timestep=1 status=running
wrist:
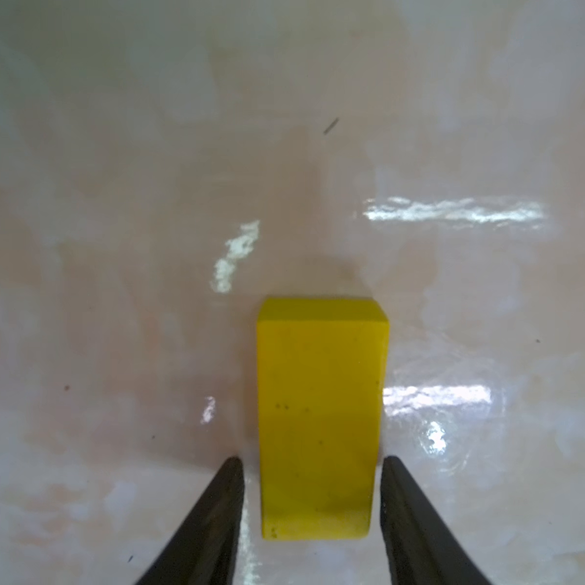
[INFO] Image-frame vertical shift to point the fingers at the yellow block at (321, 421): up
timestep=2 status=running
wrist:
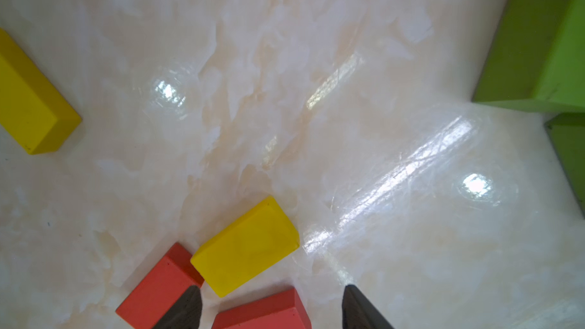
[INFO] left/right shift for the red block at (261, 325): left 0.009 m
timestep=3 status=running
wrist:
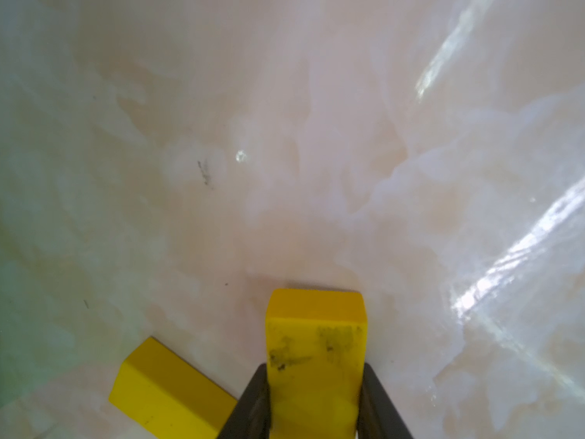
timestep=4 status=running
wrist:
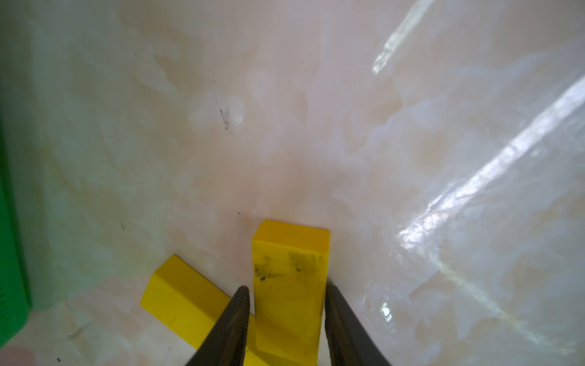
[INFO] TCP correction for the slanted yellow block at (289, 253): right 0.000 m / up 0.029 m
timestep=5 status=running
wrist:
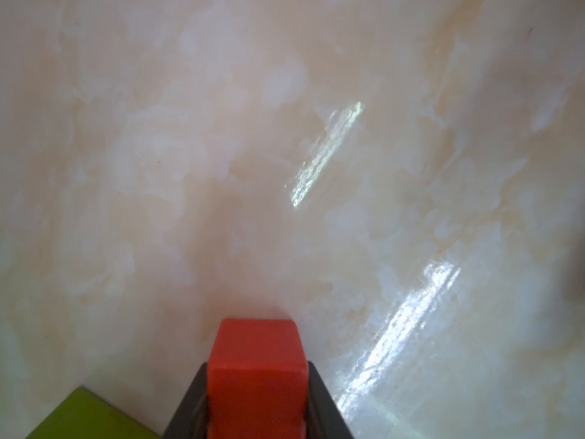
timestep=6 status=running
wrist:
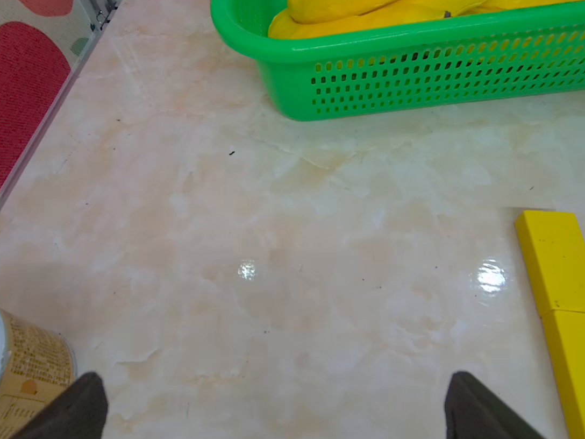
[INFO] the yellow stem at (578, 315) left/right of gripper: right
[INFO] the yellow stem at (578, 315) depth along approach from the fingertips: 0.083 m
